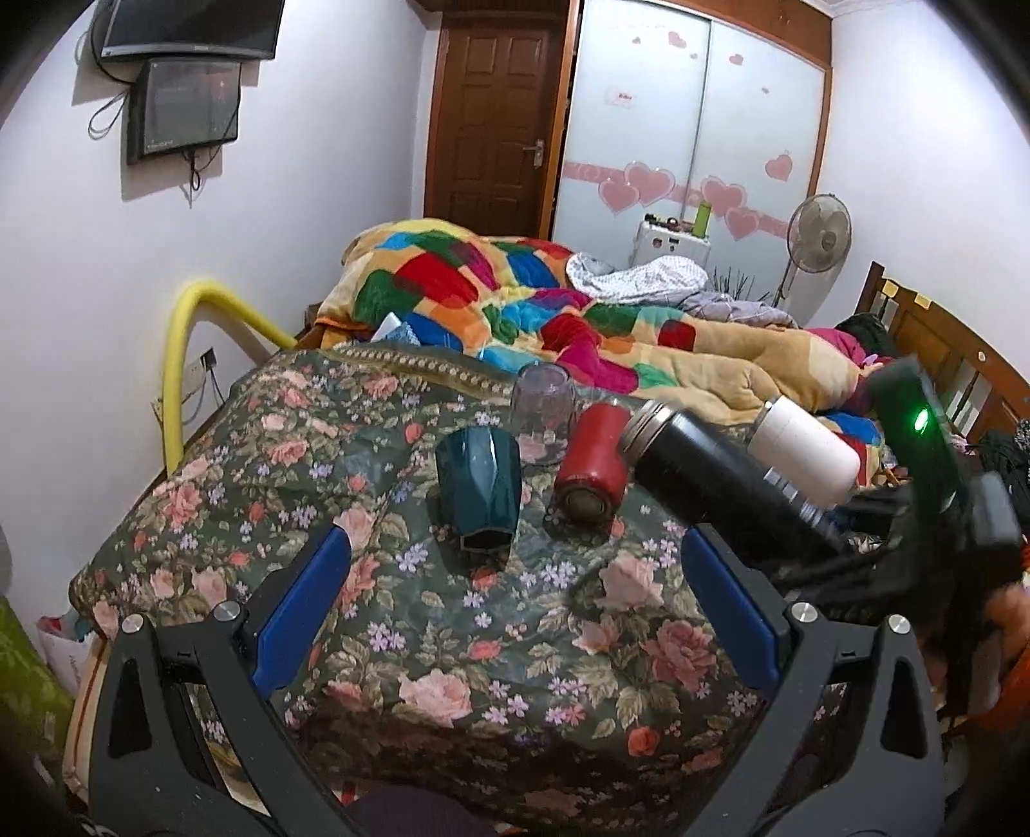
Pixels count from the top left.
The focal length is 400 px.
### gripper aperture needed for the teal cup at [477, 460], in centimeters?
approximately 6.4 centimeters

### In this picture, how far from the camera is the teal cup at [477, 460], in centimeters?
approximately 30.1 centimeters

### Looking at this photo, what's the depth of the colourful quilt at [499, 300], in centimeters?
approximately 87.6 centimeters

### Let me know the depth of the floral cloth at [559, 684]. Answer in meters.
approximately 0.224 meters

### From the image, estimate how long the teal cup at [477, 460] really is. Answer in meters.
approximately 0.100 meters

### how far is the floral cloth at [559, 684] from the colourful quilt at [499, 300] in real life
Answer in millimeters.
approximately 792 millimeters

